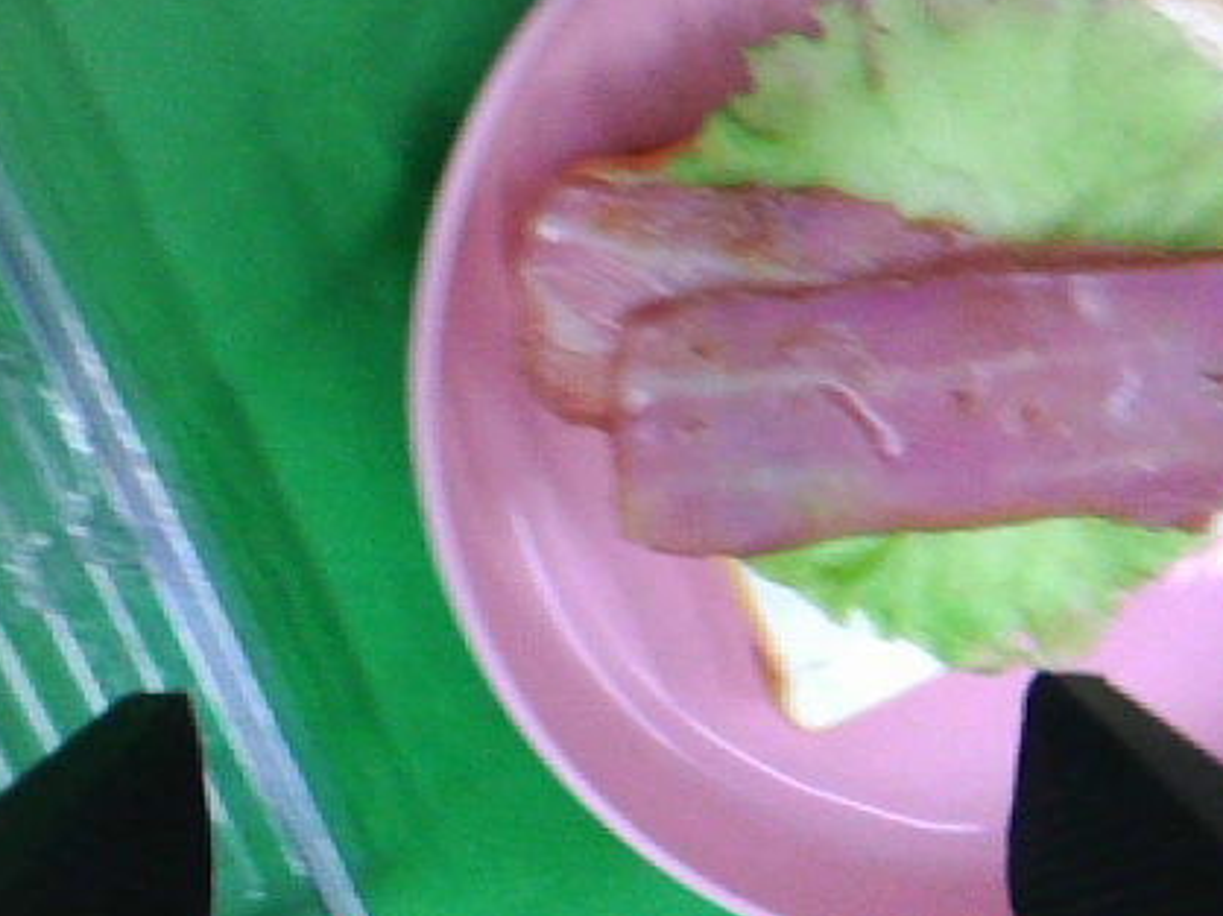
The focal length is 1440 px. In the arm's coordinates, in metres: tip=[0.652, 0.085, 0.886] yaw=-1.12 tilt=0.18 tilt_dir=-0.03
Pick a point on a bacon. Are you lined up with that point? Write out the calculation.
Bacon: pixel (990, 396)
Where the gripper would land: (524, 420)
Gap right in the image ≈ 0.077 m
Gap up in the image ≈ 0.008 m
Image right, in the arm's axes = (cos(yaw), sin(yaw)) = (cos(-1.12), sin(-1.12)) = (0.436, -0.900)
Image up, in the arm's axes = (-sin(yaw), cos(yaw)) = (0.900, 0.436)
Move = gap right × image right + gap up × image up = 0.077 × (0.436, -0.900) + 0.008 × (0.900, 0.436) = (0.041, -0.066) m
New position = tip + move = (0.652, 0.085) + (0.041, -0.066) = (0.693, 0.019) m
Length of the move = √(0.041² + (-0.066)²) = 0.078 m
Lined up (within 0.02 m)? 0.078 ≥ 0.02, so no
